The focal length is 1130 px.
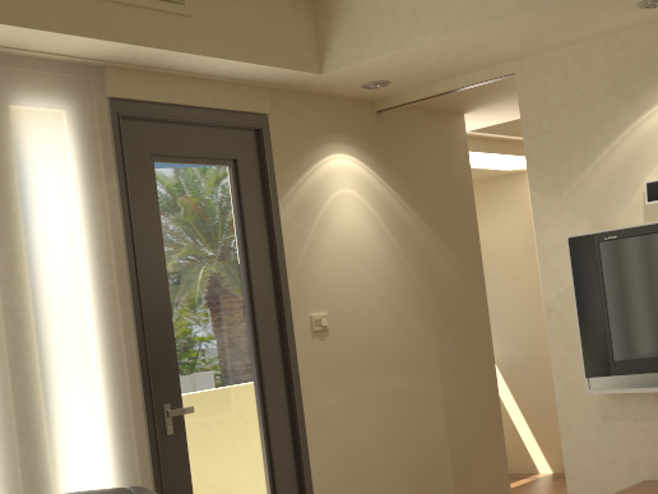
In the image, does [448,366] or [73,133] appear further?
[448,366]

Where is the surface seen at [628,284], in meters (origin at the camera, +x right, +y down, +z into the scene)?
(1.38, 0.17, 5.22)

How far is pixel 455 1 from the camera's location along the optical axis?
500 cm

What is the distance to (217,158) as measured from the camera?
533 cm

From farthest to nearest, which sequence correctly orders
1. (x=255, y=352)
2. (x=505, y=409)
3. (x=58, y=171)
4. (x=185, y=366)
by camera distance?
1. (x=505, y=409)
2. (x=255, y=352)
3. (x=185, y=366)
4. (x=58, y=171)

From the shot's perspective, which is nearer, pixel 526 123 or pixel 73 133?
pixel 73 133

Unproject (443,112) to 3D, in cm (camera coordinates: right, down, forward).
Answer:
(68, -80, 683)

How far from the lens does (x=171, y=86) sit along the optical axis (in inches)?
200

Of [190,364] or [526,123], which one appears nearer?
[190,364]

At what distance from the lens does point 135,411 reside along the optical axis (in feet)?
15.3

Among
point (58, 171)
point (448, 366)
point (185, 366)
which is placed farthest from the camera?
point (448, 366)

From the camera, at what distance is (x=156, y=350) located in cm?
485

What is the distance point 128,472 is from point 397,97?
2630 millimetres

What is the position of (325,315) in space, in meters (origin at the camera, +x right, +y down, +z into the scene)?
(-0.02, 0.35, 5.70)

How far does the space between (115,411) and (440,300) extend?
8.20 feet

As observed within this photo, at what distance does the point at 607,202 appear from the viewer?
540cm

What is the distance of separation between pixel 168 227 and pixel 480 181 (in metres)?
5.00

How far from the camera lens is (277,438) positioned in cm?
535

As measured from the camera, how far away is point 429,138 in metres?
6.67

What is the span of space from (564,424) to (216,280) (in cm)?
186

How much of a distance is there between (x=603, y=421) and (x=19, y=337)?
2.80 meters

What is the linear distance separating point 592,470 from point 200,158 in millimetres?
2408

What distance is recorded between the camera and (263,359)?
5.35m
